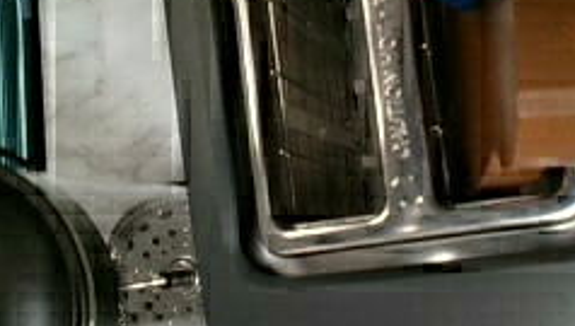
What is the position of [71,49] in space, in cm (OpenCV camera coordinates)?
(-12.7, -6.7, 46.3)

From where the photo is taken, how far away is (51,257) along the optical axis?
230 millimetres

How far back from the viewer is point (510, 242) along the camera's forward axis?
195 millimetres

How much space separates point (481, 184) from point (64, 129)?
0.321 metres

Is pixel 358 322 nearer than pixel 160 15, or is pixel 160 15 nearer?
pixel 358 322

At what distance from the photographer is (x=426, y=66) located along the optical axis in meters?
0.210

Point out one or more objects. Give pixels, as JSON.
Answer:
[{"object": "toast", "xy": [537, 88]}]

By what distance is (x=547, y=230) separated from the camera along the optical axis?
0.628ft

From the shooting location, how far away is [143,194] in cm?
32.1

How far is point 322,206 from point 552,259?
0.094 metres

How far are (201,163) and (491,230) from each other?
8.7cm

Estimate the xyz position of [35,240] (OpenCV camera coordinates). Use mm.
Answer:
(-75, 23, 231)

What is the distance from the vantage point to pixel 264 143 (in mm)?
227

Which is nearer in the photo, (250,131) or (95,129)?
(250,131)

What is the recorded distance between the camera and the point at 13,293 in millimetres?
228

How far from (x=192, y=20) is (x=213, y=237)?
6.5 cm

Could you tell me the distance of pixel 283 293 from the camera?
0.215 meters

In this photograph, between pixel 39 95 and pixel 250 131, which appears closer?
pixel 250 131
